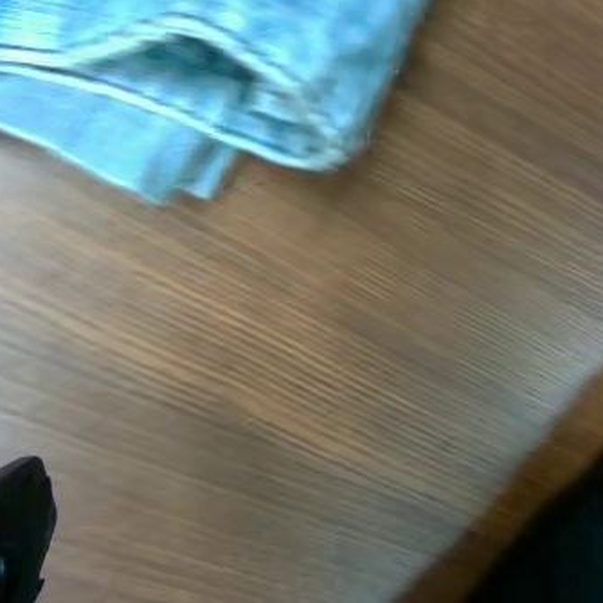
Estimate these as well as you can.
Q: in the gripper frame, how should the end effector translate to align with the blue garment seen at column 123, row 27 (mm)?
Answer:
left by 48, up by 66
Need depth of the blue garment from the camera. Measure in mm.
Answer:
130
